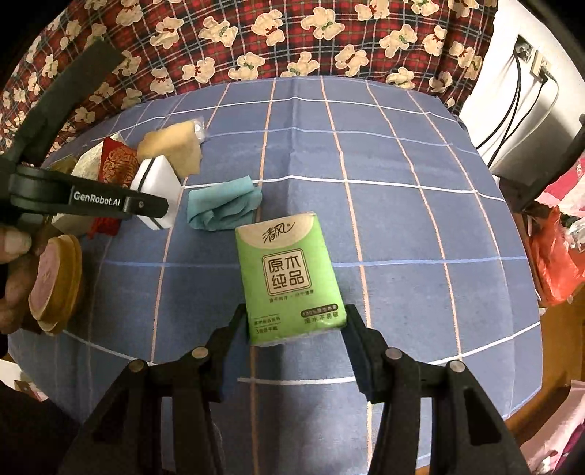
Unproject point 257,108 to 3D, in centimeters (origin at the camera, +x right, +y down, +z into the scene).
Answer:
(-5.6, -21.8, 28.8)

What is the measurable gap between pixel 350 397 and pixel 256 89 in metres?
0.45

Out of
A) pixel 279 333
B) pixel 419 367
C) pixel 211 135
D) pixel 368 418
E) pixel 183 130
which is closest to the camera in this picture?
pixel 419 367

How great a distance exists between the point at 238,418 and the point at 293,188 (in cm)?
21.0

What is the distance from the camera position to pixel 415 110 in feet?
0.98

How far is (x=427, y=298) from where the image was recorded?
0.553ft

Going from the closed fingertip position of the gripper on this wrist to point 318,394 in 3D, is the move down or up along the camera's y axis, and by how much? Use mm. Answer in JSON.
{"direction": "down", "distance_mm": 68}

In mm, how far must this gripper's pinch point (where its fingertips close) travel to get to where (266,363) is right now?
55

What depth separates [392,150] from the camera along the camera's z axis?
246mm

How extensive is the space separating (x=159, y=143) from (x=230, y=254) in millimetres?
140

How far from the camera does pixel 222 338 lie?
3.41 inches

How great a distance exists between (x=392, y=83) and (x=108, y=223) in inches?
21.30

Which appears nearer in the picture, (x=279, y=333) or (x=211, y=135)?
(x=279, y=333)

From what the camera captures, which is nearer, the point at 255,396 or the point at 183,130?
the point at 255,396

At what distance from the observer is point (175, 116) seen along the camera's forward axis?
0.29m

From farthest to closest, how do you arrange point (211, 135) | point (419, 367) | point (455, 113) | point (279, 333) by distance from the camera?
point (455, 113)
point (211, 135)
point (279, 333)
point (419, 367)

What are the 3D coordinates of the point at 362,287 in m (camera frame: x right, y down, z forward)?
(0.054, 0.029, 0.174)

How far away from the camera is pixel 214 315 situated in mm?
165

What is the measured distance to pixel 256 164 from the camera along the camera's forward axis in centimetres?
23.2

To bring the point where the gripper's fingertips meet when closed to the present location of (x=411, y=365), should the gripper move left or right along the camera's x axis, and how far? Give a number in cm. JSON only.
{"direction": "right", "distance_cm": 4.1}

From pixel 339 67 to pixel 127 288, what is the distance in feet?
1.61

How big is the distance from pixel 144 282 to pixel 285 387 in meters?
0.15

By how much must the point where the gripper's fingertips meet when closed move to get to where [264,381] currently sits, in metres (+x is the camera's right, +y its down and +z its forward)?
(-0.024, 0.059, 0.015)

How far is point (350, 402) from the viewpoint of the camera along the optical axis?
0.14 metres

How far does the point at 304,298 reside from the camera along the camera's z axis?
0.11m

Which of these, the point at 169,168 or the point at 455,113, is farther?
the point at 455,113

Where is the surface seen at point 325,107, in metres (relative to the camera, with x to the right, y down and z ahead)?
(0.047, -0.218, 0.288)
